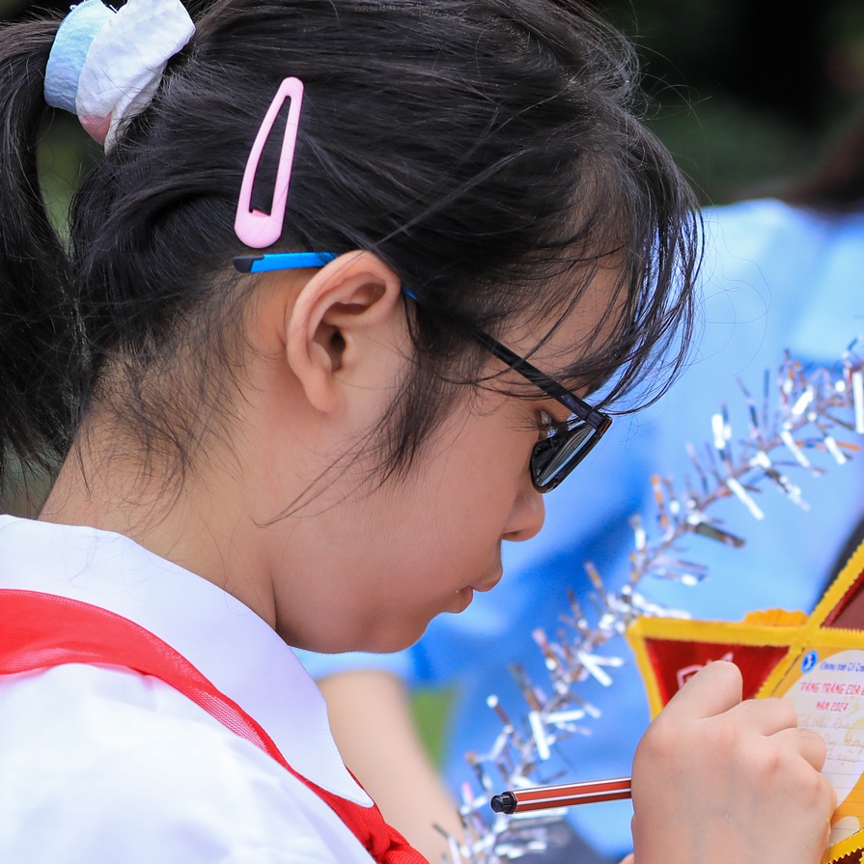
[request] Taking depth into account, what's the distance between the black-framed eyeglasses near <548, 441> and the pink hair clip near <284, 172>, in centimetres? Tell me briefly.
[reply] It's about 12.3cm.
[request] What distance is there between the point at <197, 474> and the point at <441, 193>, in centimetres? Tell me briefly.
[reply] Straight line: 12.0cm.
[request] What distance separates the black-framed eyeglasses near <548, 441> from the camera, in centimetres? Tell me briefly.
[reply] 109.6cm or so.
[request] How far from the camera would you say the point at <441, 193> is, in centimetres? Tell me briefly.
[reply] Roughly 104.4cm.
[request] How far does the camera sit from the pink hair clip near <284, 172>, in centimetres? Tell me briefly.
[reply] Looks like 103.8cm.
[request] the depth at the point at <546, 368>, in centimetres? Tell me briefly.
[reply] 107.2cm, roughly.
